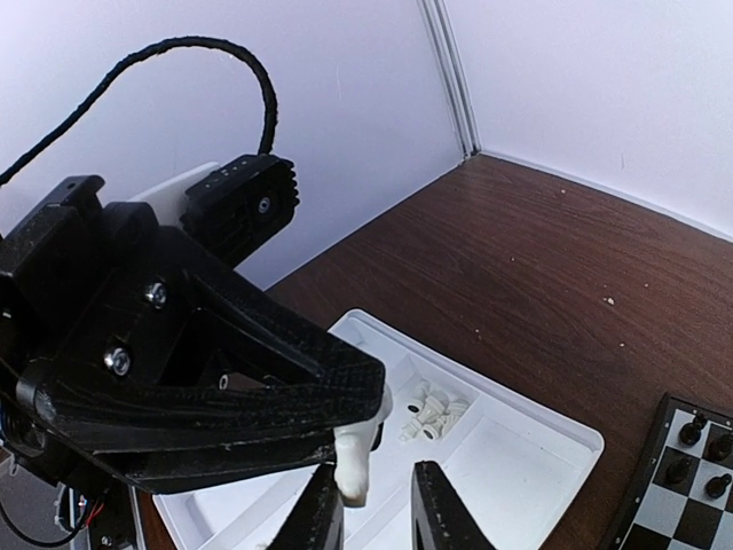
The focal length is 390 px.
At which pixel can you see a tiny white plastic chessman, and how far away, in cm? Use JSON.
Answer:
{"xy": [353, 464], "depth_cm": 8.2}

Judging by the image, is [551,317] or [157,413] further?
[551,317]

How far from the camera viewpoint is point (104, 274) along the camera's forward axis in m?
0.088

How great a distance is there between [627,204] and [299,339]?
0.504 metres

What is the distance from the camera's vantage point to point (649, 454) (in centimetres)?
21.1

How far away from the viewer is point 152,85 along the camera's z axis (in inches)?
15.55

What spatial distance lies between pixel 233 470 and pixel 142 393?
1.40 inches

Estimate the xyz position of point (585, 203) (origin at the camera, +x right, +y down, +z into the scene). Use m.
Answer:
(0.287, -0.092, 0.464)

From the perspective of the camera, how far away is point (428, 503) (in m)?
0.072

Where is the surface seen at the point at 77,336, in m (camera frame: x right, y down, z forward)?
(-0.072, 0.016, 0.075)

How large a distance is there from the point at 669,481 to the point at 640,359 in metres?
0.121

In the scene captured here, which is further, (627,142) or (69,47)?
(627,142)

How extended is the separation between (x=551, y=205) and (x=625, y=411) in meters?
0.308

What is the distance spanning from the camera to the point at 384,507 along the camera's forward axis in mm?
266

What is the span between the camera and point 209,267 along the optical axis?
10.1cm

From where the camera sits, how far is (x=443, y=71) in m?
0.617

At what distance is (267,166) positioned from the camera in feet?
0.515

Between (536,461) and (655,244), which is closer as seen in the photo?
(536,461)
